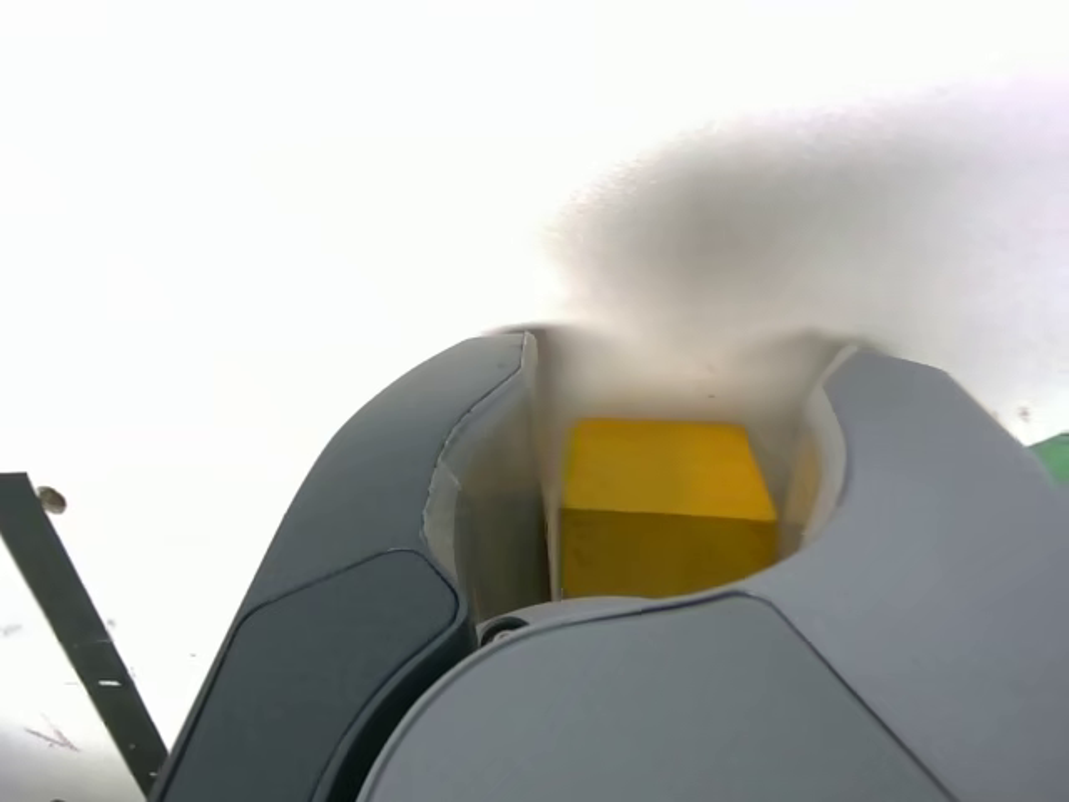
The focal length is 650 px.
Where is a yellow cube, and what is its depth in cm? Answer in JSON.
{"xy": [665, 513], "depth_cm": 11.9}
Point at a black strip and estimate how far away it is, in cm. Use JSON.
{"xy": [35, 547], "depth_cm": 19.8}
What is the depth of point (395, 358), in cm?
15.8
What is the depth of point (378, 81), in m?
0.133
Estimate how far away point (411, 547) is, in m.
0.076
